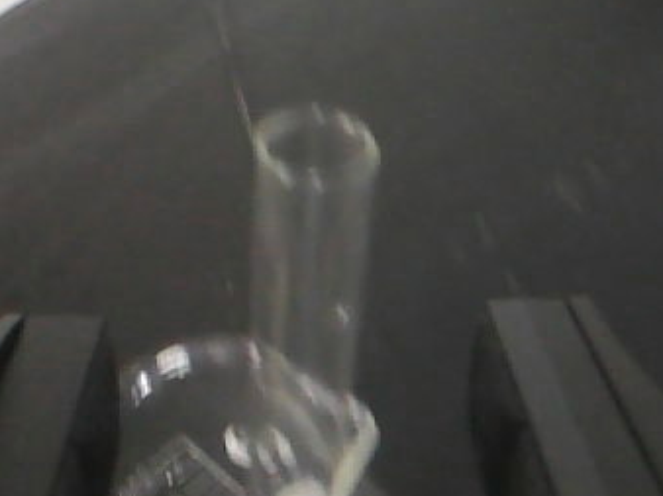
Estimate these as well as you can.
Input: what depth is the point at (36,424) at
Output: Somewhere near 0.093 meters.
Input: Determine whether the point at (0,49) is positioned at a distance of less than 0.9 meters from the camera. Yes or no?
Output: yes
